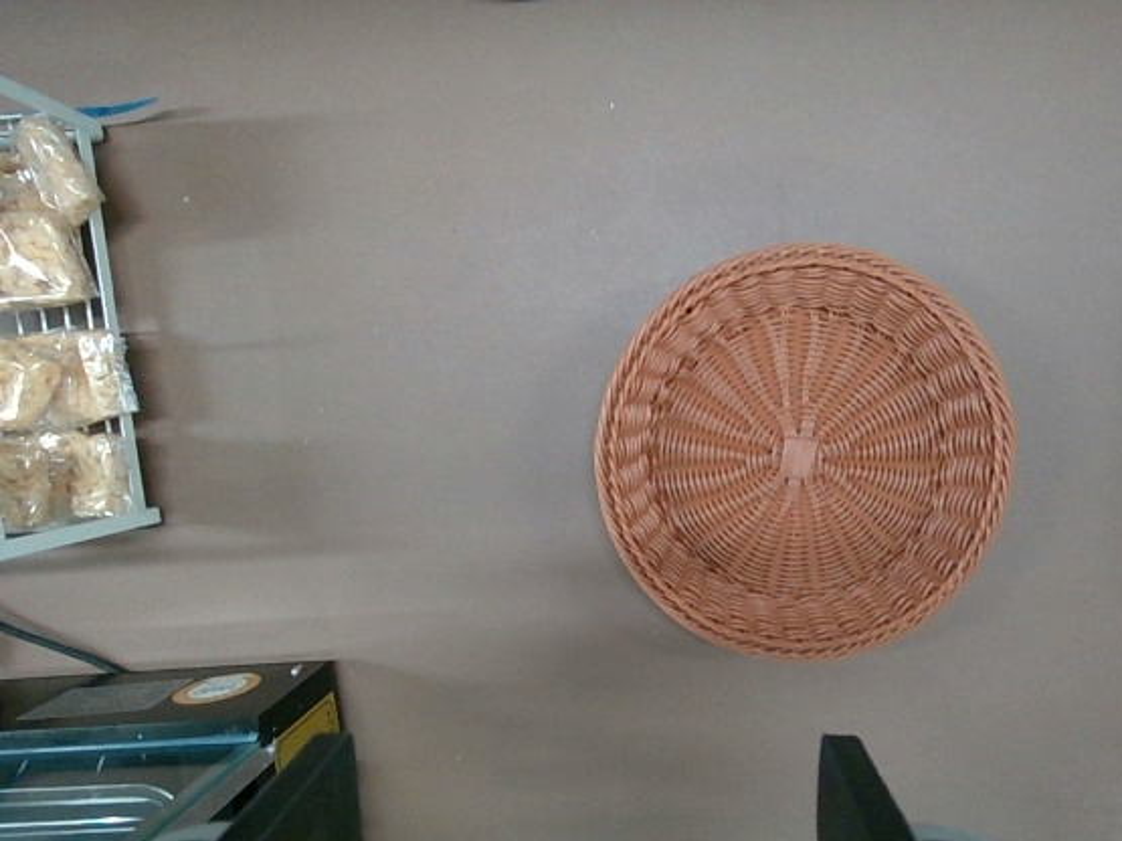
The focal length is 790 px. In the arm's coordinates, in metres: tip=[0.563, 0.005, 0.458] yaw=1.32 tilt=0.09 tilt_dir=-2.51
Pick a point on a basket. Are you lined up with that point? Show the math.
Basket: pixel (688, 364)
Spot straight below the gripper: (674, 501)
Offset right in the picture ≈ 0.012 m
Offset up in the picture ≈ 0.102 m
Picture right, in the arm's axes = (cos(yaw), sin(yaw)) = (cos(1.32), sin(1.32)) = (0.248, 0.969)
Picture up, in the arm's axes = (-sin(yaw), cos(yaw)) = (-0.969, 0.248)
Move = offset right * picture right + offset up * picture up = 0.012 * (0.248, 0.969) + 0.102 * (-0.969, 0.248) = (-0.096, 0.037) m
Goal = tip + move = (0.563, 0.005) + (-0.096, 0.037) = (0.467, 0.042) m
Distance to move = sqrt((-0.096)^2 + 0.037^2) = 0.103 m
Lined up (within 0.02 m)? 0.103 >= 0.02, so no
